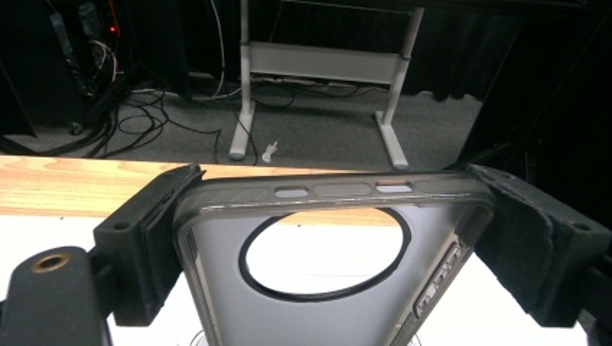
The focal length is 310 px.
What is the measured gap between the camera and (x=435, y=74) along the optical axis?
1.964 meters

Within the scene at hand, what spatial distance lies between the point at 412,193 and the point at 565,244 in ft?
0.107

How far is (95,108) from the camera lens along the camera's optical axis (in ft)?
4.865

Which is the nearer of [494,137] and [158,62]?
[494,137]

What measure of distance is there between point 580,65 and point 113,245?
1209 millimetres

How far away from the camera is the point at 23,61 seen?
3.902 feet

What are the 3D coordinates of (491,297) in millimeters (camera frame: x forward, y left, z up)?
(242, -145, -97)

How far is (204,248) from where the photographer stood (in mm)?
78

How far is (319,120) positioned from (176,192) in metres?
1.734

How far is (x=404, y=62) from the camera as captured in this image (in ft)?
4.864

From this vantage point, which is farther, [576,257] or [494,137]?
[494,137]

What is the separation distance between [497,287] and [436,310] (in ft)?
0.202

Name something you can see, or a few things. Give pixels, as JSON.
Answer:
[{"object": "clear phone case", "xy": [325, 289]}]

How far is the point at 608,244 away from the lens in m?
0.065

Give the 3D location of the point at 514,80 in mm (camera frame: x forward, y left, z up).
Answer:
(1014, -682, 302)

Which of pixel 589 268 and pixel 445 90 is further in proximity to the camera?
pixel 445 90

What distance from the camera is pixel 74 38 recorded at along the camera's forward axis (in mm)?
1448

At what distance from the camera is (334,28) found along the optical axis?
5.088 feet
